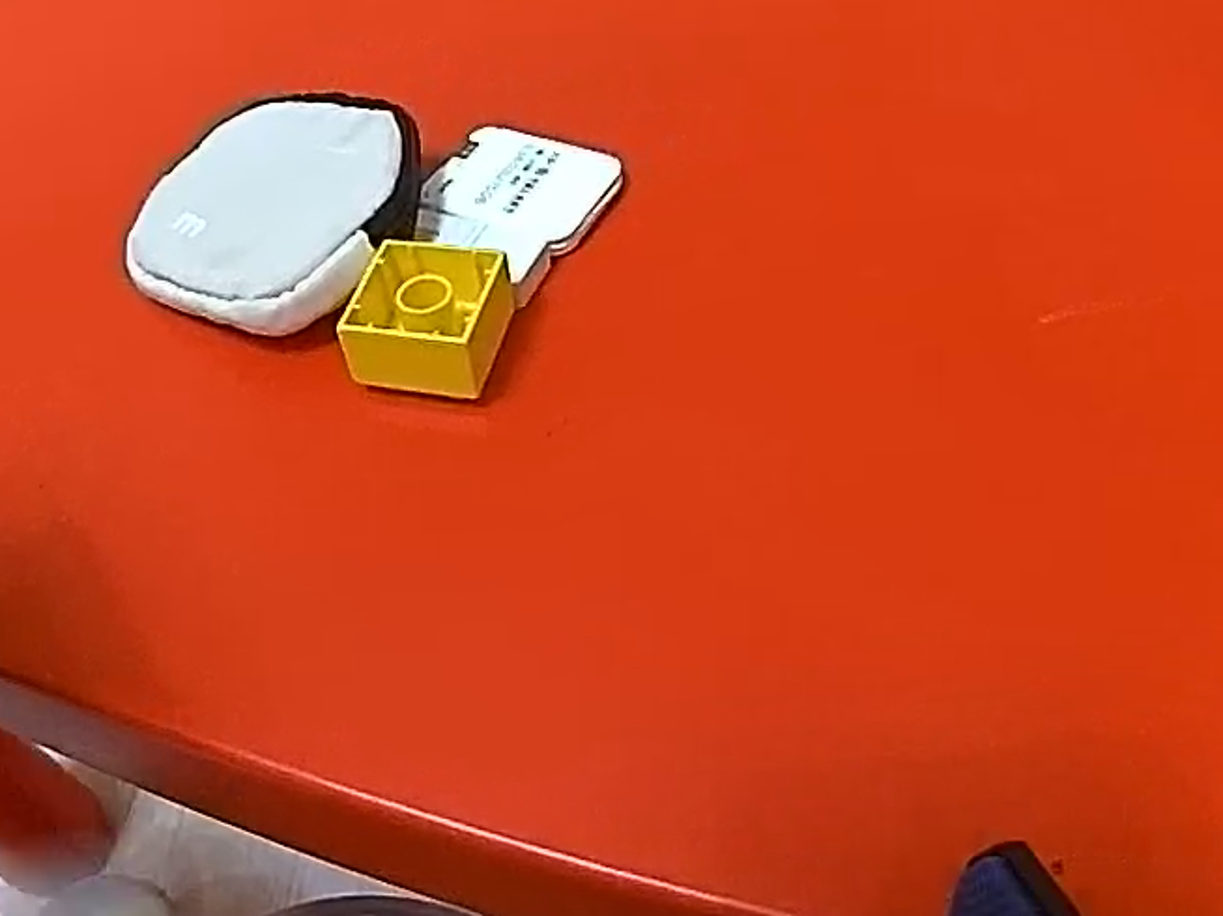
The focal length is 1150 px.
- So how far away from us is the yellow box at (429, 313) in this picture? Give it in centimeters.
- 25.7 cm.
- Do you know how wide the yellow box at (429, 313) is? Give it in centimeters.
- 3.8 cm.
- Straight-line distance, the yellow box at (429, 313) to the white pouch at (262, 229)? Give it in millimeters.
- 59 mm.
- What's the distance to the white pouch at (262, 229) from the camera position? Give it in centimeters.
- 28.5 cm.
